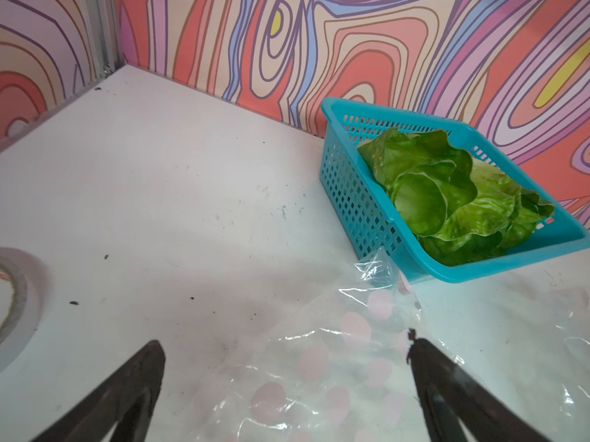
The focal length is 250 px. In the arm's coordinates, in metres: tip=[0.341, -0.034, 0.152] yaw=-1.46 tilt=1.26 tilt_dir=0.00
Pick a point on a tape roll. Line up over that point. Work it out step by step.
Tape roll: at (21, 295)
Where the gripper would land: (223, 414)
Gap right in the picture ~ -0.155 m
Gap up in the picture ~ 0.053 m
Picture right, in the arm's axes = (cos(yaw), sin(yaw)) = (cos(-1.46), sin(-1.46)) = (0.111, -0.994)
Picture up, in the arm's axes = (-sin(yaw), cos(yaw)) = (0.994, 0.111)
Move = gap right * picture right + gap up * picture up = -0.155 * (0.111, -0.994) + 0.053 * (0.994, 0.111) = (0.035, 0.160) m
New position = tip + move = (0.341, -0.034) + (0.035, 0.160) = (0.376, 0.126) m
Distance to move = sqrt(0.035**2 + 0.160**2) = 0.164 m
Lined up before moving (within 0.02 m)? 0.164 >= 0.02, so no
